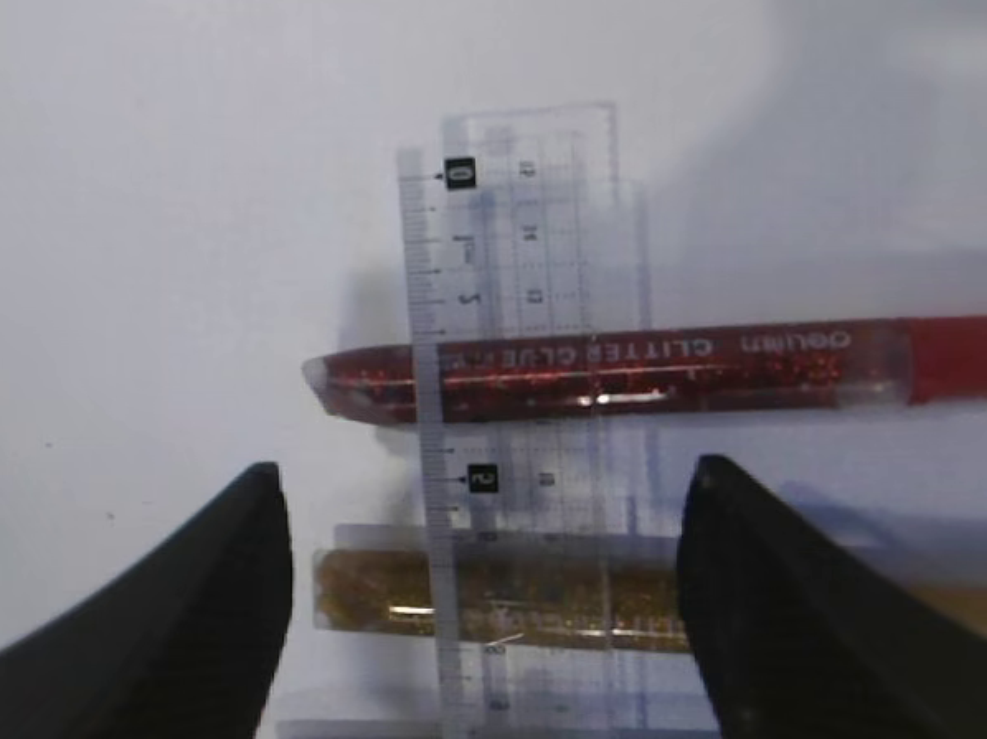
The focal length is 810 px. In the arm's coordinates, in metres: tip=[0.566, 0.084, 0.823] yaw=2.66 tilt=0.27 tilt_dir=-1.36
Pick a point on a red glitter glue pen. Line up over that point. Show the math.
Red glitter glue pen: at (652, 368)
Spot straight below the gripper: (497, 439)
Gap right in the picture ≈ 0.026 m
Gap up in the picture ≈ 0.013 m
Picture right, in the arm's axes = (cos(yaw), sin(yaw)) = (cos(2.66), sin(2.66)) = (-0.886, 0.463)
Picture up, in the arm's axes = (-sin(yaw), cos(yaw)) = (-0.463, -0.886)
Move = gap right × picture right + gap up × picture up = 0.026 × (-0.886, 0.463) + 0.013 × (-0.463, -0.886) = (-0.029, 0.001) m
Goal = tip + move = (0.566, 0.084) + (-0.029, 0.001) = (0.537, 0.085) m
Distance to move = √((-0.029)² + 0.001²) = 0.029 m
Lined up before moving (within 0.02 m)? 0.029 ≥ 0.02, so no
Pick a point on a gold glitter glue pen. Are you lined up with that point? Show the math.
Gold glitter glue pen: at (585, 601)
Spot straight below the gripper: (497, 439)
Gap right in the picture ≈ 0.016 m
Gap up in the picture ≈ -0.028 m
Picture right, in the arm's axes = (cos(yaw), sin(yaw)) = (cos(2.66), sin(2.66)) = (-0.886, 0.463)
Picture up, in the arm's axes = (-sin(yaw), cos(yaw)) = (-0.463, -0.886)
Move = gap right × picture right + gap up × picture up = 0.016 × (-0.886, 0.463) + (-0.028) × (-0.463, -0.886) = (-0.001, 0.032) m
Goal = tip + move = (0.566, 0.084) + (-0.001, 0.032) = (0.565, 0.116) m
Distance to move = √((-0.001)² + 0.032²) = 0.032 m
Lined up (within 0.02 m)? 0.032 ≥ 0.02, so no
